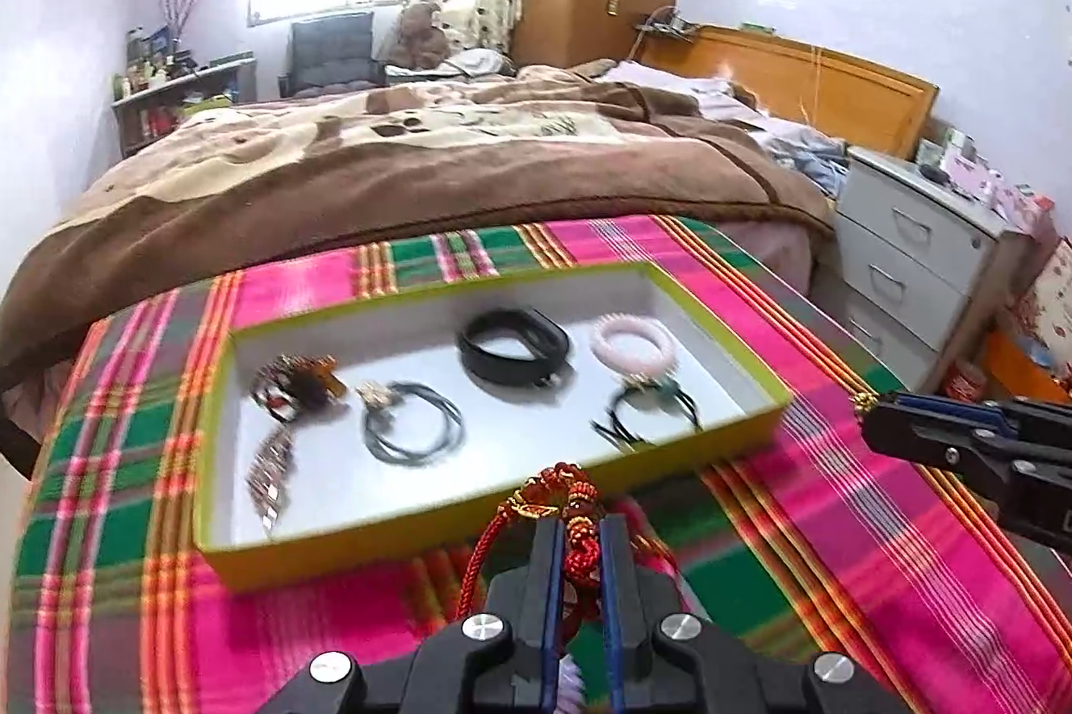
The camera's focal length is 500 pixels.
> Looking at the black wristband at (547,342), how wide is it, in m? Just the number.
0.062
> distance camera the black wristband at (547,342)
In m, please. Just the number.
0.282
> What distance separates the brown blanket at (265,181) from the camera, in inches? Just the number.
23.5
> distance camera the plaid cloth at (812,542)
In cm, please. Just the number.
21.6
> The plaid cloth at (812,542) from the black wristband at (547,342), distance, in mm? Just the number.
179
